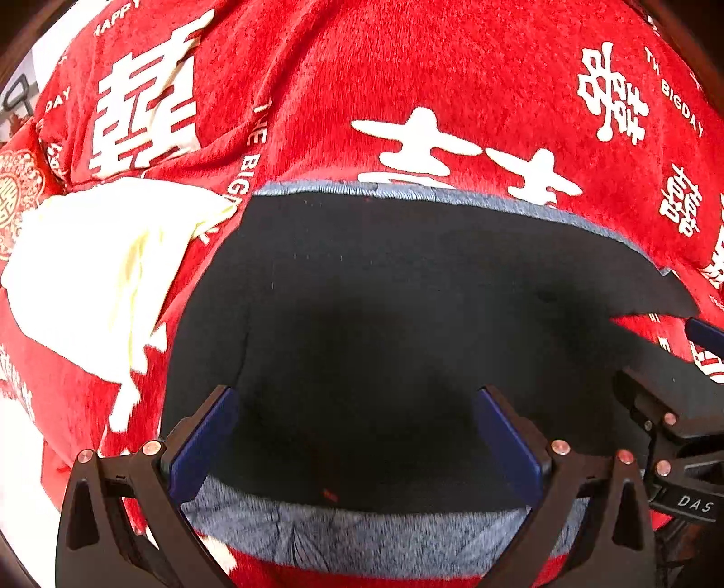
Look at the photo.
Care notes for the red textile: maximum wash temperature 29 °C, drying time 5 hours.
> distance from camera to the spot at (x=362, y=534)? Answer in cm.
11.2 centimetres.
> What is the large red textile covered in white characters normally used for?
It is normally used to cover a bed and keep people warm.
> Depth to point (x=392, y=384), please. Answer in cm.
15.6 centimetres.
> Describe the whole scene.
A black piece of fabric, with grey-blue patterned material showing along its edges, lies on a red textile decorated with white characters and English lettering. A crumpled pale yellowish-white cloth rests to the left. Dark gripper jaws with blue pads reach in from the bottom and right edges.
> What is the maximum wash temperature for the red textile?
29 °C
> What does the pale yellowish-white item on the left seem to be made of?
Soft fabric
